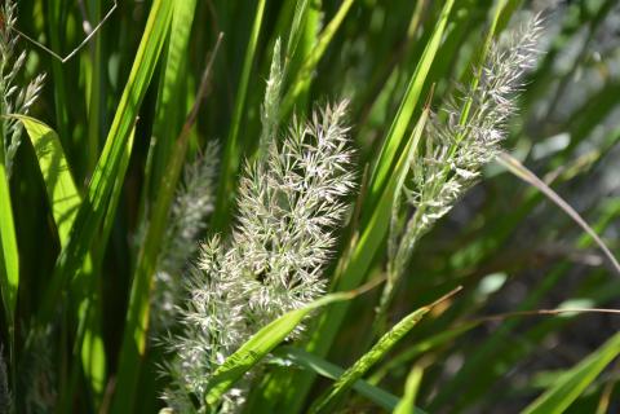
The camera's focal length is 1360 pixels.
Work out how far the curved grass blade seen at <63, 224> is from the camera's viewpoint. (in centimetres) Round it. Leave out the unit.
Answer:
70
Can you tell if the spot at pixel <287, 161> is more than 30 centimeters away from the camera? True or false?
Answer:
True
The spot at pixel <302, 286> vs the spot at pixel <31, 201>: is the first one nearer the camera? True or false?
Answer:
True
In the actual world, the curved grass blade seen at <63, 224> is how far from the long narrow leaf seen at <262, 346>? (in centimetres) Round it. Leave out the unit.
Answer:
14
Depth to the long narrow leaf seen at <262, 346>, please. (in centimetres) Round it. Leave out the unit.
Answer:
63
